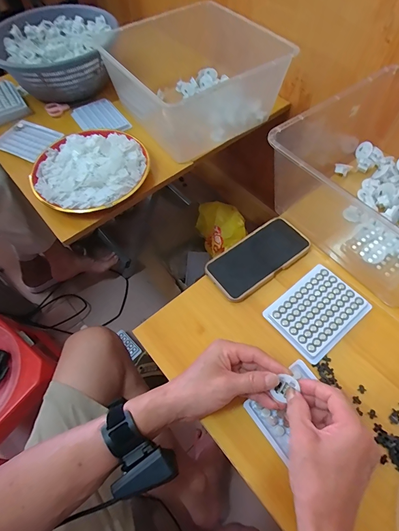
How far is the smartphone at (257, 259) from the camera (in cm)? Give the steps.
Edges: (218, 287), (297, 230)
Physical size across the view: about 16.0 cm
Size in the image = sqrt((297 - 218)^2 + (287 - 230)^2) = 97 px
Focal length: about 310 px
Distance = focal length * physical size / size in the image = 310 * 16.0 / 97 = 51.1 cm
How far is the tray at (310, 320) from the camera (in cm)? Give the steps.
Edges: (287, 340), (345, 282)
Physical size across the view: about 12.0 cm
Size in the image = sqrt((345 - 287)^2 + (340 - 282)^2) = 82 px
Distance = focal length * physical size / size in the image = 310 * 12.0 / 82 = 45.4 cm
